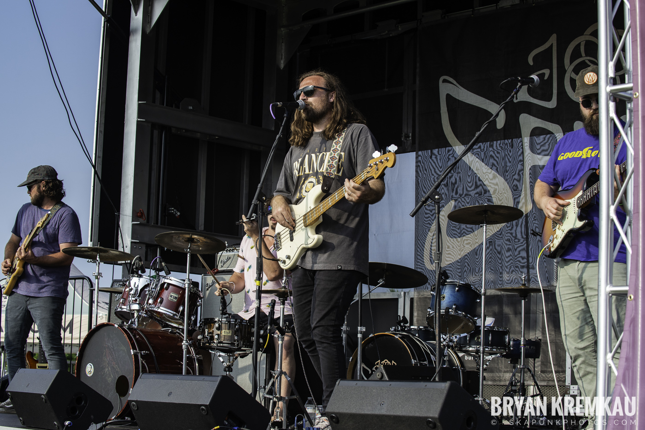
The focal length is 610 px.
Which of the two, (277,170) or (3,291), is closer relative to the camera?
(3,291)

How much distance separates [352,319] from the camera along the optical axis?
22.0 ft

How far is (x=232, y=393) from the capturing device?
270cm

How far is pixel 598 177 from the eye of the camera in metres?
2.83

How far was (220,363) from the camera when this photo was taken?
6.08m

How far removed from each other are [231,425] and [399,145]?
5229 millimetres

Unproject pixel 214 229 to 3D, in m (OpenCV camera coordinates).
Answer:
(-1.32, 0.18, 7.50)

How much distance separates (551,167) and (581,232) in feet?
1.47

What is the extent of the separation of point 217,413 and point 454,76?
542 centimetres

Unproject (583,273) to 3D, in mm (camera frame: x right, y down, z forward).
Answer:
(1191, 266, 2801)

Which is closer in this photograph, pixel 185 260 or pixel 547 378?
pixel 547 378

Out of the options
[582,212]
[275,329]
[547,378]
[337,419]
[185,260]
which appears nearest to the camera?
[337,419]

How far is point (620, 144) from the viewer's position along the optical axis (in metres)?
2.68

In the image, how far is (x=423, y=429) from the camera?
6.82ft

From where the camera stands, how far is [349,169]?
3.23 meters

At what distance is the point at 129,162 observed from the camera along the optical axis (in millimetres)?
6824

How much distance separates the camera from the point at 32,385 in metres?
3.22

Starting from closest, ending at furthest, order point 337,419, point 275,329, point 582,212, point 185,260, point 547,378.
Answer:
point 337,419, point 582,212, point 275,329, point 547,378, point 185,260

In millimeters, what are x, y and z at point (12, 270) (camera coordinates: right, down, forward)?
(-2230, 400, 4410)

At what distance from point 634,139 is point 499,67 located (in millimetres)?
5139

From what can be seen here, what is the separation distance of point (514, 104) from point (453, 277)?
202 cm

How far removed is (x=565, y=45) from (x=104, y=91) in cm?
514

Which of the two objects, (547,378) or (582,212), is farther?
(547,378)
